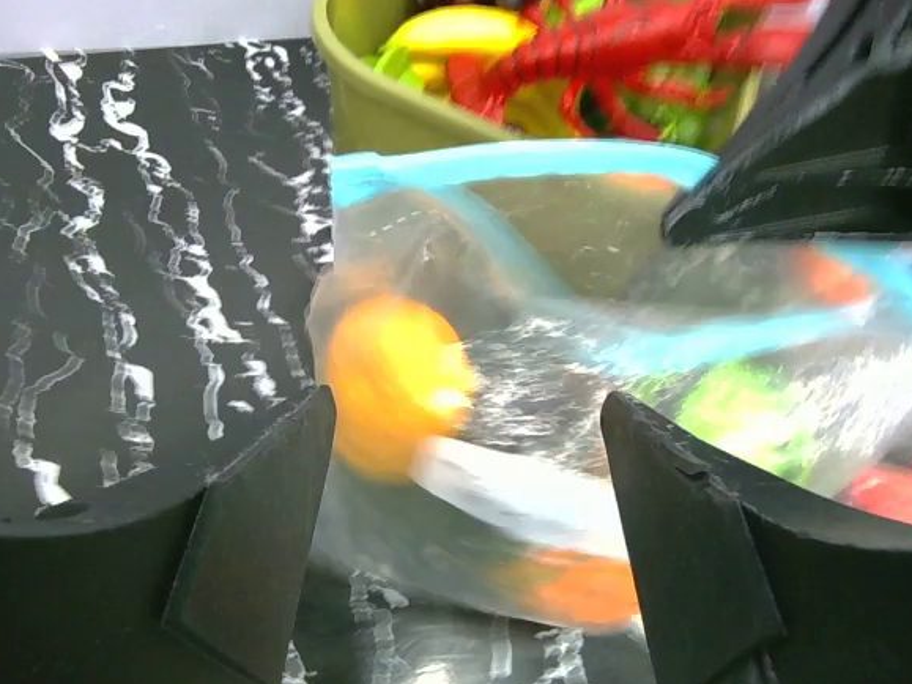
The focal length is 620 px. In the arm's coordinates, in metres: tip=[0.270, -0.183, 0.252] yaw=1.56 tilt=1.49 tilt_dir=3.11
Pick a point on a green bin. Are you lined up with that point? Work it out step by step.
Green bin: at (348, 26)
Where the gripper would land if lowered vertically: (381, 610)
Error right in the picture ~ -0.066 m
Error up in the picture ~ 0.323 m
Picture right, in the arm's axes = (cos(yaw), sin(yaw)) = (cos(1.56), sin(1.56)) = (0.011, 1.000)
Picture up, in the arm's axes = (-sin(yaw), cos(yaw)) = (-1.000, 0.011)
Move = error right * picture right + error up * picture up = -0.066 * (0.011, 1.000) + 0.323 * (-1.000, 0.011) = (-0.324, -0.062) m
Target = tip + move = (0.270, -0.183) + (-0.324, -0.062) = (-0.054, -0.245) m
Distance to move = sqrt((-0.324)**2 + (-0.062)**2) = 0.330 m
Lined up (within 0.02 m)? 0.330 >= 0.02, so no
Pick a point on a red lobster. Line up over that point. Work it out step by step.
Red lobster: at (600, 41)
Where the gripper would land if lowered vertically: (381, 610)
Error right in the picture ~ 0.099 m
Error up in the picture ~ 0.322 m
Picture right, in the arm's axes = (cos(yaw), sin(yaw)) = (cos(1.56), sin(1.56)) = (0.011, 1.000)
Picture up, in the arm's axes = (-sin(yaw), cos(yaw)) = (-1.000, 0.011)
Move = error right * picture right + error up * picture up = 0.099 * (0.011, 1.000) + 0.322 * (-1.000, 0.011) = (-0.321, 0.103) m
Target = tip + move = (0.270, -0.183) + (-0.321, 0.103) = (-0.051, -0.080) m
Distance to move = sqrt((-0.321)**2 + 0.103**2) = 0.337 m
Lined up before the move (within 0.02 m)? 0.337 >= 0.02, so no
